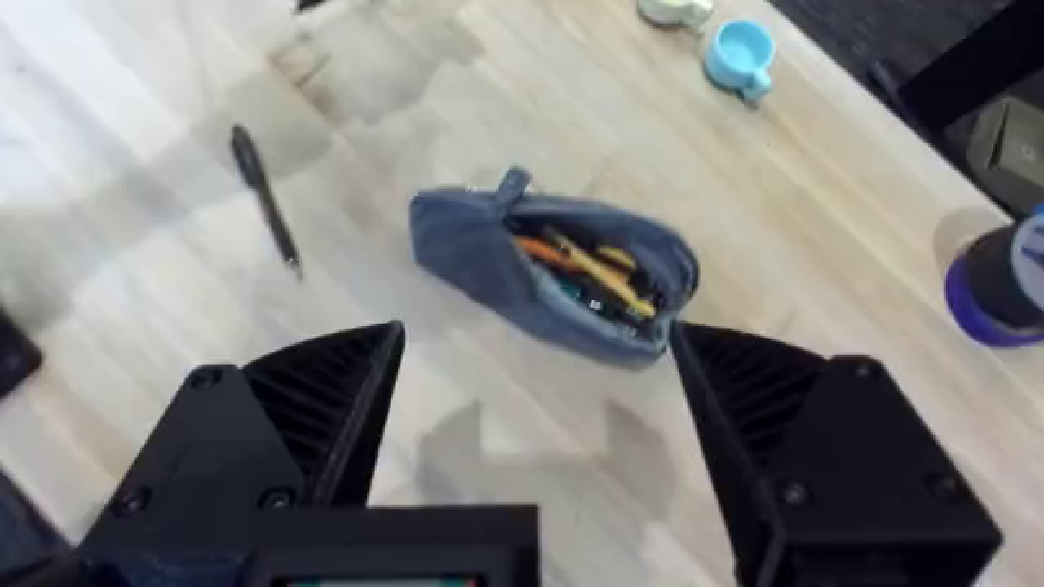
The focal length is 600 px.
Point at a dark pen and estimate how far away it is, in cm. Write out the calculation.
Position in the image: (266, 199)
Endpoints: (234, 126), (290, 266)
Size in the image = √((290 − 234)² + (266 − 126)²) = 151 px
True size ≈ 13.0 cm
Depth = focal length × true size / size in the image = 600 × 13.0 / 151 = 51.7 cm
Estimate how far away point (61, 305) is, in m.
0.47
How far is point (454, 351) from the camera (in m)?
0.49
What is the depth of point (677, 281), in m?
0.48
